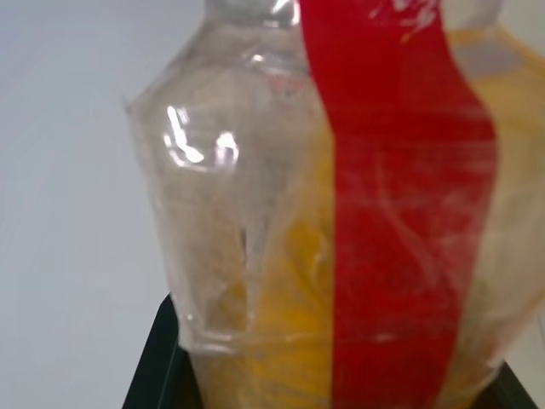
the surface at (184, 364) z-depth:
6 centimeters
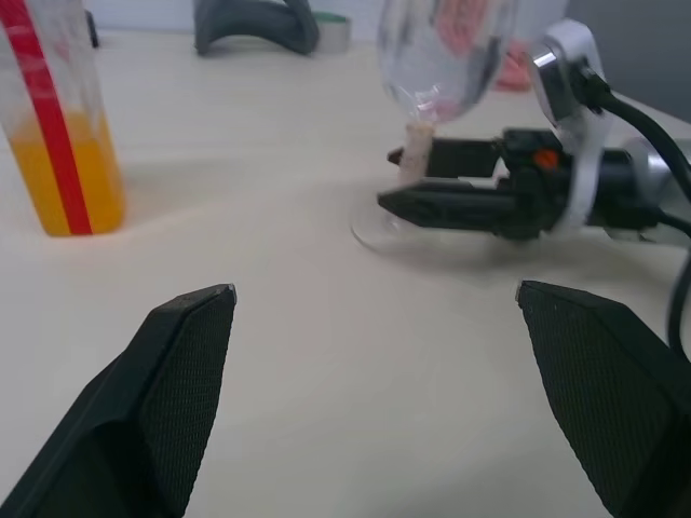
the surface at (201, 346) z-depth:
8 centimeters
